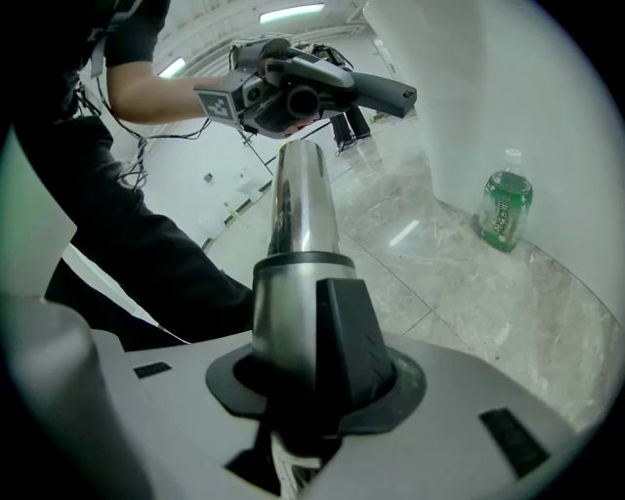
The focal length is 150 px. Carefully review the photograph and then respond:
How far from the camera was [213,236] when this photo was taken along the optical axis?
312.3cm

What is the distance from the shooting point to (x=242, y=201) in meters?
3.087

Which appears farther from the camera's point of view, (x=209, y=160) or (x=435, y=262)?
(x=209, y=160)

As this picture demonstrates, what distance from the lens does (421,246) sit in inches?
13.36

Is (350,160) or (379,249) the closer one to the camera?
(379,249)

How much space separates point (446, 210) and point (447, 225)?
0.067 meters

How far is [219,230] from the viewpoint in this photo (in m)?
3.142

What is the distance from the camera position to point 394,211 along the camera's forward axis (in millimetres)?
478

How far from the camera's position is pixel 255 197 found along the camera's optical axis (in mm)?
2847

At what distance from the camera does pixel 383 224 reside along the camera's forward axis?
469 millimetres

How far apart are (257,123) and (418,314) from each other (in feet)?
1.411

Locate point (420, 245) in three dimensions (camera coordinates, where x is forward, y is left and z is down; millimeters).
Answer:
(343, -274, -19)

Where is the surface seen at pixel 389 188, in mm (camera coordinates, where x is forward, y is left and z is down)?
(586, -322, -282)

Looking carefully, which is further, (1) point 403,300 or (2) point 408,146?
(2) point 408,146

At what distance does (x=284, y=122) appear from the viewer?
0.163 meters

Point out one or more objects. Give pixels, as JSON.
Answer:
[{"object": "white wall", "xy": [547, 99]}, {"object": "black collar", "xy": [406, 398]}, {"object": "nozzle", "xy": [376, 92]}, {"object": "green bottle", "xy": [507, 211]}]

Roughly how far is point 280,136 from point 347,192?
0.654m

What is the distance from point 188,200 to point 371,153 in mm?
3541
